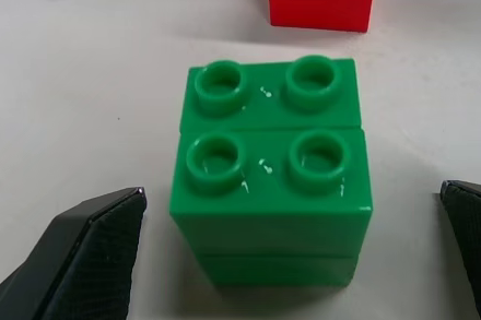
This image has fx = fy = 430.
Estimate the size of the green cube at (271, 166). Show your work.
Physical size ≈ 4.6 cm
Endpoints: (271, 63), (271, 284)
Size in the image = 284 − 63 = 221 px
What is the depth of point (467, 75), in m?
0.124
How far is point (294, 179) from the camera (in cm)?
7.1
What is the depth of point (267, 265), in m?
0.085
